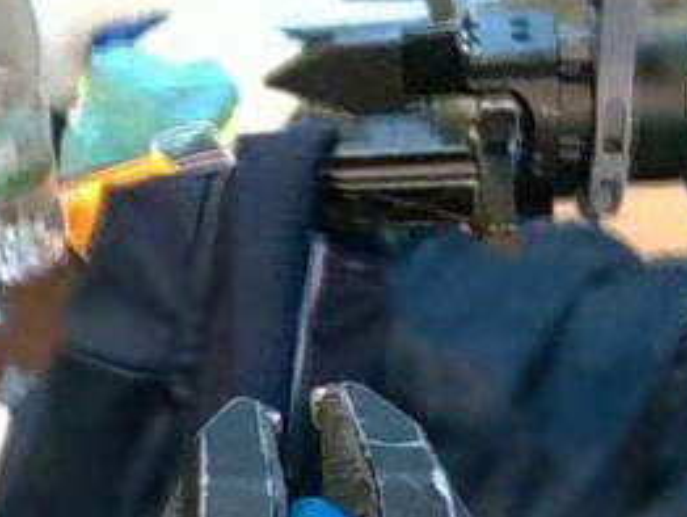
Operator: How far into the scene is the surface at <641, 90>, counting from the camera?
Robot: 34 cm
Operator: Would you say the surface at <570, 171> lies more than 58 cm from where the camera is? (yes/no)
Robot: no
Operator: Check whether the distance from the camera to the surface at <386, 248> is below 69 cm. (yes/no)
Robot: yes
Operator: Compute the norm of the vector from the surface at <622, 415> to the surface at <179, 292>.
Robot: 16 cm
